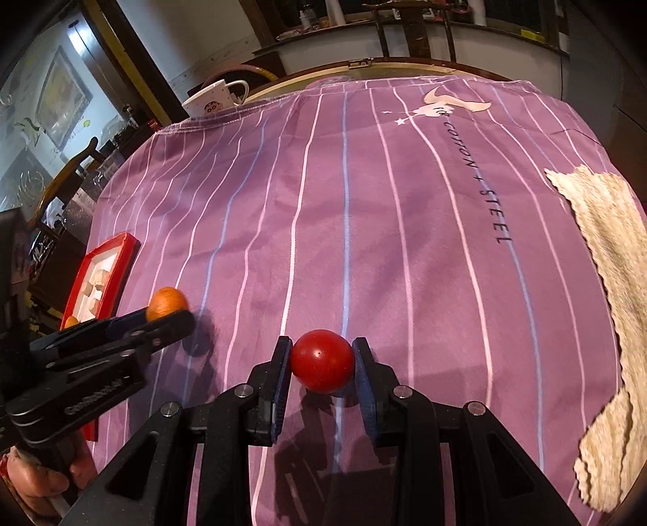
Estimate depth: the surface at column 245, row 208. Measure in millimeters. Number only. 241
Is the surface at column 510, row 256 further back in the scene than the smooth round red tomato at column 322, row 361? Yep
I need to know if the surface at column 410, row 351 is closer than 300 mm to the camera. Yep
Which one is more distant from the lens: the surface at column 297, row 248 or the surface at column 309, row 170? surface at column 309, row 170
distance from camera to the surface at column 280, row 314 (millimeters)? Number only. 173
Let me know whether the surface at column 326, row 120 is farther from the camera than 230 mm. Yep
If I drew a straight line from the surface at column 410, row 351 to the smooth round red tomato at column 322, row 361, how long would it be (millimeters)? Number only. 62
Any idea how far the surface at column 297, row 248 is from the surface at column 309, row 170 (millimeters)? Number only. 97
